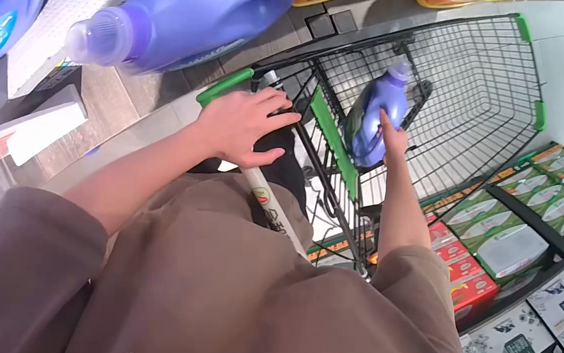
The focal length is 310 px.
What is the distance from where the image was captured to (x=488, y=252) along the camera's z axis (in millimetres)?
1010

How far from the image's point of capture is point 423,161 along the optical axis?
2.892ft

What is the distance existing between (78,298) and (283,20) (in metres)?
0.470

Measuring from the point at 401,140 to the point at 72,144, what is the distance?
67.4 centimetres

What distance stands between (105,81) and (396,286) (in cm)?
55.6

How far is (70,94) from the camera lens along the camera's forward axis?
0.455 meters

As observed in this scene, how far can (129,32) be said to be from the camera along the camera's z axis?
0.219 meters

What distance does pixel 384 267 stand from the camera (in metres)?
0.365

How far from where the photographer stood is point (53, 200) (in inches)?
8.02

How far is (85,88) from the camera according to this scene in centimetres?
46.8

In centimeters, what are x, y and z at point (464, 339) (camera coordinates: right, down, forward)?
(59.3, 49.0, 75.5)

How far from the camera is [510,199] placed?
3.980ft

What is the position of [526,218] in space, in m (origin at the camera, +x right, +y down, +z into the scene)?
(1.107, 0.142, 1.058)

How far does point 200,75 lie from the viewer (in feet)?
1.602

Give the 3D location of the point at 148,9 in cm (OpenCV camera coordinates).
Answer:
(-11.7, -15.6, 23.3)
